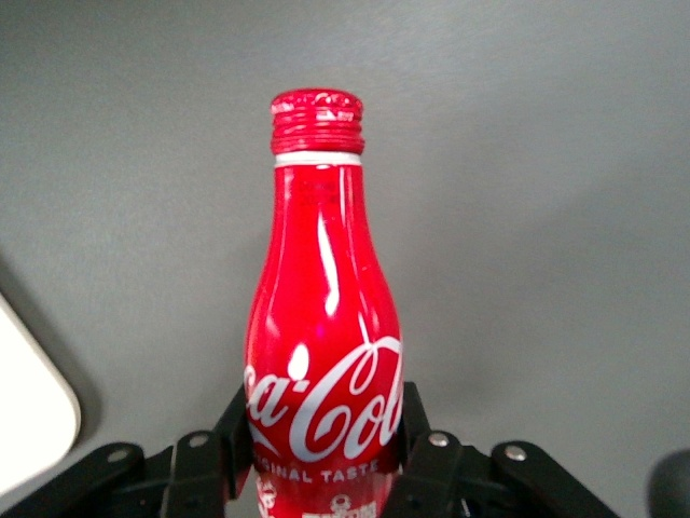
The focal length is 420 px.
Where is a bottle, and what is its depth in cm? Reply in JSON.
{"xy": [321, 348], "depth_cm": 10.7}
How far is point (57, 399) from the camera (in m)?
0.254
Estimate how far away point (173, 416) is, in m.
0.266
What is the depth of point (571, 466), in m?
0.288
